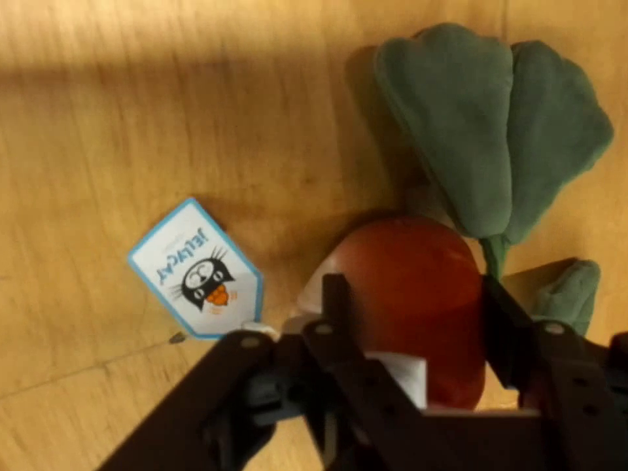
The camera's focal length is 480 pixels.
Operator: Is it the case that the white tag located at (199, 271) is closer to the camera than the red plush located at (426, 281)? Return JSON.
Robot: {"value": false}
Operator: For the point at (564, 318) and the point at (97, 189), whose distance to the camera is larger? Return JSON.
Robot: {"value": "point at (564, 318)"}
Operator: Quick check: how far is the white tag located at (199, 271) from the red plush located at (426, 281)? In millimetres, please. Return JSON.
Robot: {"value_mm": 85}
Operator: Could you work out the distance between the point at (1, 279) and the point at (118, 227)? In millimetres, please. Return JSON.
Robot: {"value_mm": 41}
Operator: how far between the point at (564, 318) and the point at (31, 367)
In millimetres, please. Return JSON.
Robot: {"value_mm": 233}
